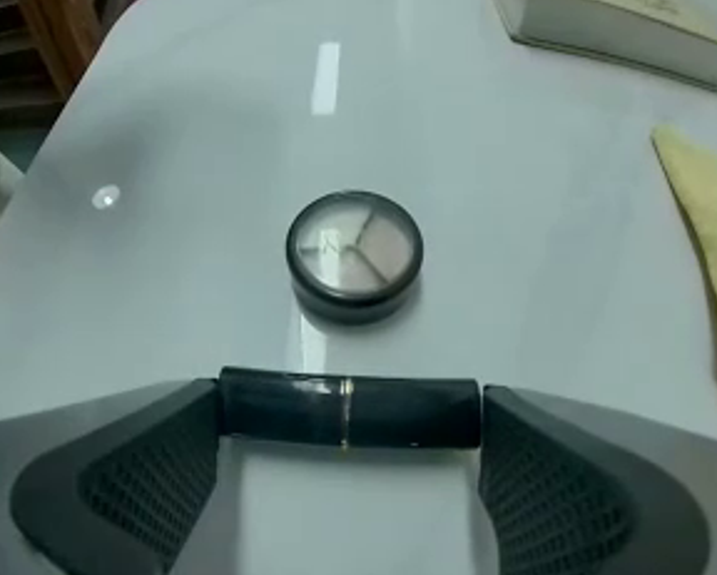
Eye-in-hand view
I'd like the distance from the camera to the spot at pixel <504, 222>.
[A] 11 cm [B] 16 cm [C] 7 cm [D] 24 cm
B
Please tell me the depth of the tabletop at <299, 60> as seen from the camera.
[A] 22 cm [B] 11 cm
A
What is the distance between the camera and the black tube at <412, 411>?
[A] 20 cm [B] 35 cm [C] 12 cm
C
